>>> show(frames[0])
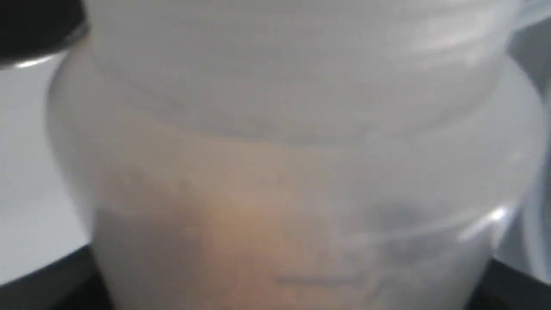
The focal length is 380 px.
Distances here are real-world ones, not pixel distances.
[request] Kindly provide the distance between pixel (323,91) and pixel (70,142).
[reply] roughly 0.179 m
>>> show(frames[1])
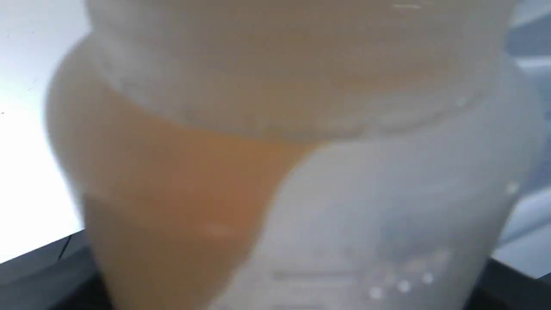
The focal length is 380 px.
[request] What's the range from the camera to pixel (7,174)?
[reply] roughly 0.346 m
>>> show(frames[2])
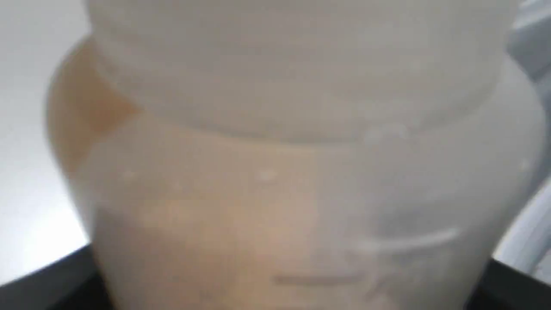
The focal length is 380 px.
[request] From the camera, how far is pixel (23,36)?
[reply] roughly 0.231 m
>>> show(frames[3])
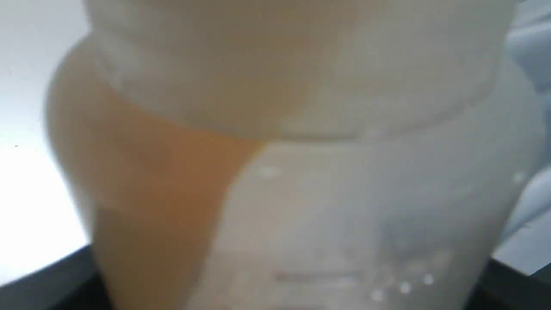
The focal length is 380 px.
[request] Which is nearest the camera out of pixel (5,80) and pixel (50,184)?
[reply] pixel (5,80)
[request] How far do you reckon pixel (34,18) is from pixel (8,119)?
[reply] roughly 0.080 m
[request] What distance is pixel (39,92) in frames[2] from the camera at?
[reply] roughly 0.255 m
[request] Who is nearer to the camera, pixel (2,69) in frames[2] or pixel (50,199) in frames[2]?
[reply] pixel (2,69) in frames[2]
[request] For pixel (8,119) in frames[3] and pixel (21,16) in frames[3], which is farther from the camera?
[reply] pixel (8,119) in frames[3]
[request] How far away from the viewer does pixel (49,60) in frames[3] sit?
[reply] roughly 0.279 m
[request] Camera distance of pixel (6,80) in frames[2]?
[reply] roughly 0.234 m
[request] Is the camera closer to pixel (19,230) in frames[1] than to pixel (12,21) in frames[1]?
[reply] nope
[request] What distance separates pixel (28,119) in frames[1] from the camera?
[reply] roughly 0.318 m
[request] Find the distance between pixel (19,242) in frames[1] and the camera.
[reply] roughly 0.428 m
